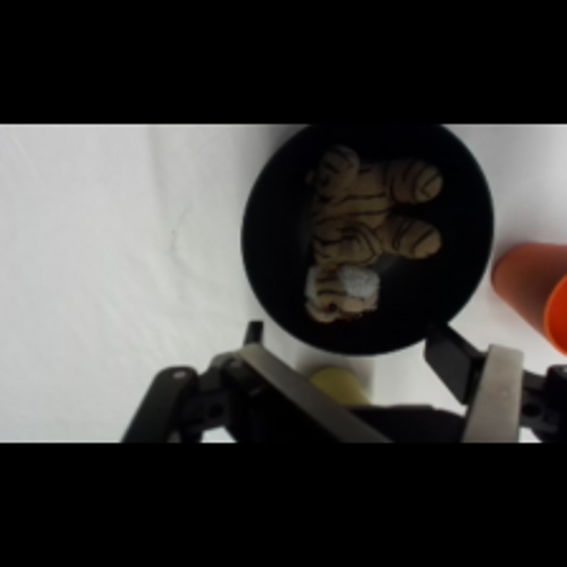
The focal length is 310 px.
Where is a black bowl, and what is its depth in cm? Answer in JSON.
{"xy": [267, 254], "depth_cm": 24.8}
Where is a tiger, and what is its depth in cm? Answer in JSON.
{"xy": [360, 234], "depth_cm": 23.4}
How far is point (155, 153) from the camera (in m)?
0.260
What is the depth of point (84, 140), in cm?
26.0
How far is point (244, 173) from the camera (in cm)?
26.2
